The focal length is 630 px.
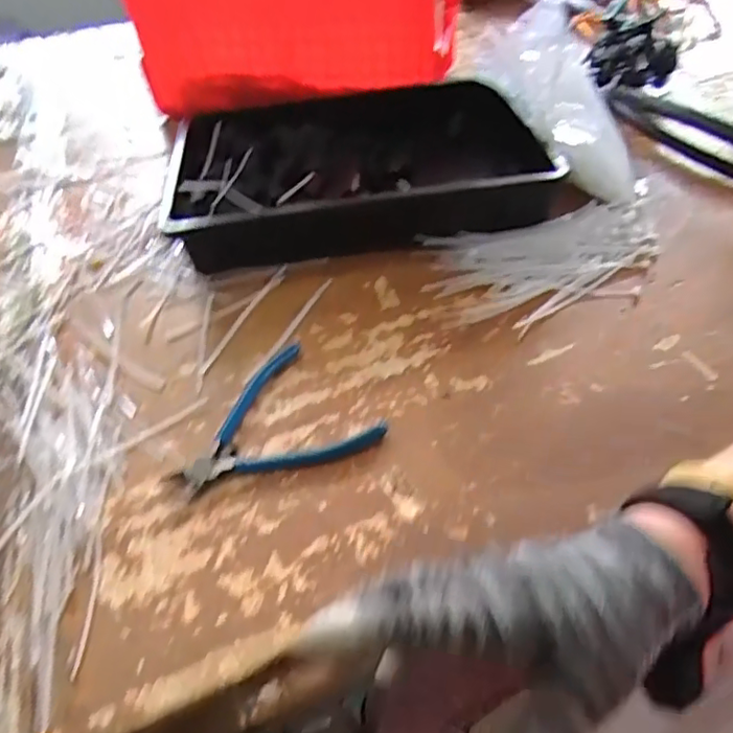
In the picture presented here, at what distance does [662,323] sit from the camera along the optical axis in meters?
0.495

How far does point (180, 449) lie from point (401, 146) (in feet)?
1.543

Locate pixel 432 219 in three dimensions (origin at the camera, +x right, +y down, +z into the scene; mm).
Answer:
(61, -134, 571)

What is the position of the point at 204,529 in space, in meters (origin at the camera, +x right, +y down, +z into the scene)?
(-0.103, 0.104, 0.413)

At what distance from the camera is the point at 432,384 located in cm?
47.8

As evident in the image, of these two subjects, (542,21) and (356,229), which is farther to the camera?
(542,21)

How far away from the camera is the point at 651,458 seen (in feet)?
1.337

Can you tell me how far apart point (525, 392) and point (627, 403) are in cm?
7.3

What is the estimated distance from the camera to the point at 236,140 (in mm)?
685

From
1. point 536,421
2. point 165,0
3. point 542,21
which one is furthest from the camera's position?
point 165,0

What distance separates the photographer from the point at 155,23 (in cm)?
78.0

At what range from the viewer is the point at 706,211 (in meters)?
0.596

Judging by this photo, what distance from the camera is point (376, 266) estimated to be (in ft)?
1.933

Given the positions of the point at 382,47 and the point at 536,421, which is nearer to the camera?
the point at 536,421

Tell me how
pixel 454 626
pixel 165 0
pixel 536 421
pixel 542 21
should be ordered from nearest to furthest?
pixel 454 626 → pixel 536 421 → pixel 542 21 → pixel 165 0

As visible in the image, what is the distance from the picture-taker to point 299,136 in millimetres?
679

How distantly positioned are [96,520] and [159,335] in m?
0.171

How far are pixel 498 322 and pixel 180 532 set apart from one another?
11.34 inches

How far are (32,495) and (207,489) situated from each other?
116 millimetres

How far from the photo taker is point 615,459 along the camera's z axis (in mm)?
412

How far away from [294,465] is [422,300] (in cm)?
19.3

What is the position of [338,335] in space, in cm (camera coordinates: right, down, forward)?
(-2.3, -2.7, 53.8)

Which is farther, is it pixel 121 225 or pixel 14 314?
pixel 121 225
